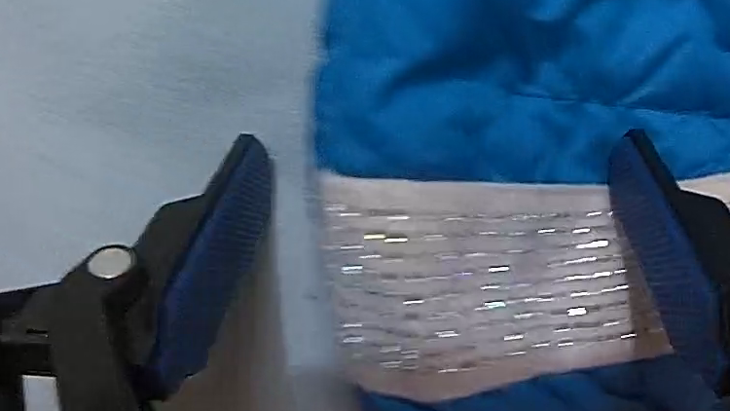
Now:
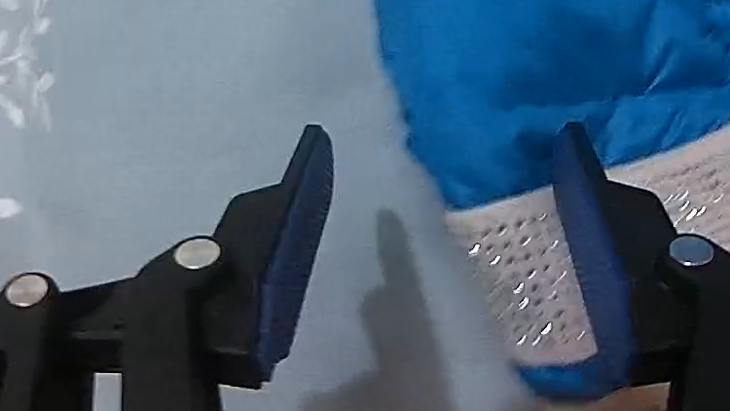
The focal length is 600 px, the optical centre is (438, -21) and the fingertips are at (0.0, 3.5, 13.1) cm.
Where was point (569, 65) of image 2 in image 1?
[544, 39]
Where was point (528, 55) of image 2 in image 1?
[500, 7]
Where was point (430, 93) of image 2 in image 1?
[366, 18]
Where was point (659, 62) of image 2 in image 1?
[655, 69]
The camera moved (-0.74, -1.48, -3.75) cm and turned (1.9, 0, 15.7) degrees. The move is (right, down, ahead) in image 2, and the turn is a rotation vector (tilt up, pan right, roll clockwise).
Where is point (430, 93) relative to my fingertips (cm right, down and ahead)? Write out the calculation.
Same point in image 1: (366, 18)
Lens distortion: small
Without the rotation = (366, 18) rotated by (-1.9, 0, -15.7) degrees = (382, 56)
Parallax in x = 382 - 430 = -48 px
Pixels from centre = 382 - 438 = -56 px
Depth = (focal length * move right - pixels from centre * move ahead) / parallax = (600 * (-0.74) - (-56) * (-3.75)) / (-48) = (-444 - 210) / (-48) = -654 / (-48) = 13.6 cm
Right of the camera = (x - centre x) * depth / focal length = (430 - 438) * 13.6 / 600 = -0.2 cm
Down from the camera = (y - centre y) * depth / focal length = (93 - (-21)) * 13.6 / 600 = 2.6 cm
From the fingertips = (right, down, depth) - fingertips = (-0.2, 2.6, 13.6) - (0.0, 3.5, 13.1) = (-0.2, -0.9, 0.5) cm
Would closing now pinch that exact spot? maybe
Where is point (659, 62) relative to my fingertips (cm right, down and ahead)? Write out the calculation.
Same point in image 1: (655, 69)
Lens distortion: too large to triangulate
Depth ~ 15.9 cm
Right of the camera ~ 6.2 cm
Down from the camera ~ 2.3 cm
From the fingertips = (right, down, depth) - fingertips = (6.2, 2.3, 15.9) - (0.0, 3.5, 13.1) = (6.2, -1.2, 2.8) cm
Would closing now pinch that exact spot? no
